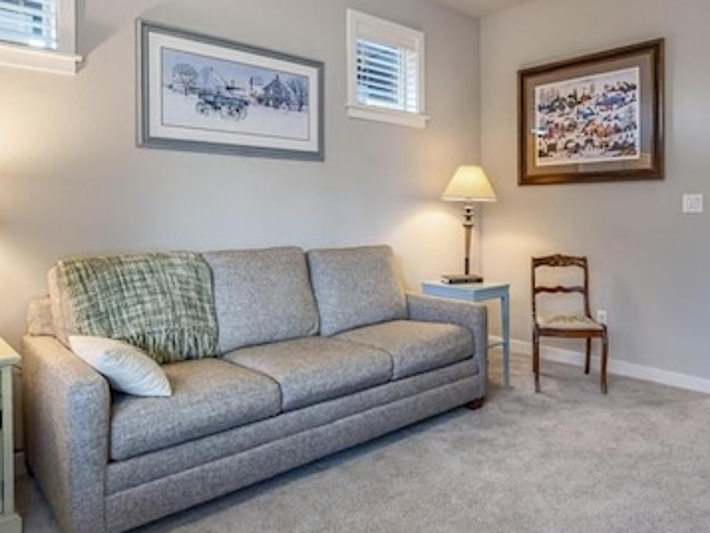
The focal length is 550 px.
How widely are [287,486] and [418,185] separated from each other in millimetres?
2352

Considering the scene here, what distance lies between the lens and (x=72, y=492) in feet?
6.27

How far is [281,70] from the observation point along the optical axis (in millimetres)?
3235

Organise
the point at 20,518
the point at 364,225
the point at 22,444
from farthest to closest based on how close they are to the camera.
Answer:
1. the point at 364,225
2. the point at 22,444
3. the point at 20,518

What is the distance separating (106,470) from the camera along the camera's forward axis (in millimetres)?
1962

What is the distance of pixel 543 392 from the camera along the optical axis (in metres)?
3.36

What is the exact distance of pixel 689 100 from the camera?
3.18 metres

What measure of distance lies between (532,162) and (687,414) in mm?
2051

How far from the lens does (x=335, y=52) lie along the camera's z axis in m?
3.49

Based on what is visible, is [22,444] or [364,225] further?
[364,225]

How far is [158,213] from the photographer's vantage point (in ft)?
9.54

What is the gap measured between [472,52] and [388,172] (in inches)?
56.2

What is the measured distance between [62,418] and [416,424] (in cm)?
166

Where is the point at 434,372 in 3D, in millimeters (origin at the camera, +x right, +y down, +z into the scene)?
(423, 534, 2869)

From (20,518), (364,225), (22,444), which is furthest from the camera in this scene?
(364,225)

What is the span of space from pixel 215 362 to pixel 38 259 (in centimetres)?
90

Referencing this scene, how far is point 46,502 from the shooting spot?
2.36m

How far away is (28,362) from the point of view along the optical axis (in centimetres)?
238

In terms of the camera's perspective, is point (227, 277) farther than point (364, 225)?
No

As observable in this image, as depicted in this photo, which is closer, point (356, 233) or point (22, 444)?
point (22, 444)

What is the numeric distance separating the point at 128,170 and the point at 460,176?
2.17m

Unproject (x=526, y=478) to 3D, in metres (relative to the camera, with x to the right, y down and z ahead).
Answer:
(0.72, 0.87, 2.33)

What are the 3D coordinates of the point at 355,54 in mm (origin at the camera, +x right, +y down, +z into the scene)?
(12, -1410, 3576)
